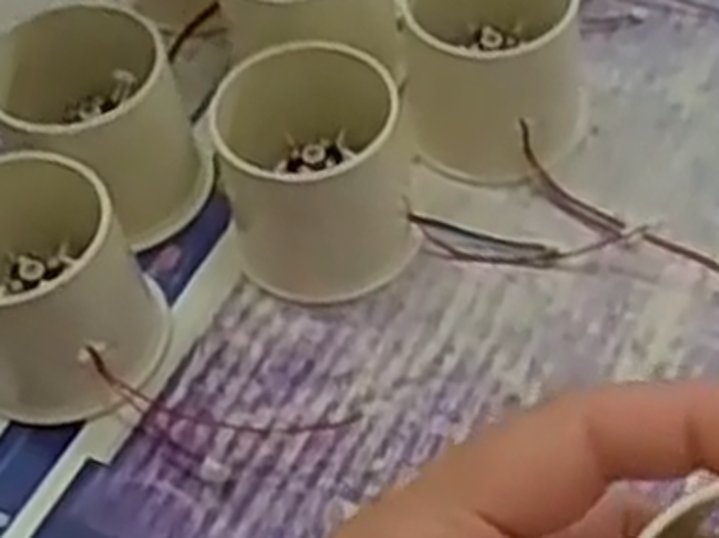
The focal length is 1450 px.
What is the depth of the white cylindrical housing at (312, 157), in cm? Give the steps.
Endpoints: (312, 41), (312, 304)
Physical span ≈ 7.4 cm
Apparent span = 304 - 41 = 263 px
Depth = focal length × physical span / apparent span = 1450 × 7.4 / 263 = 40.8 cm
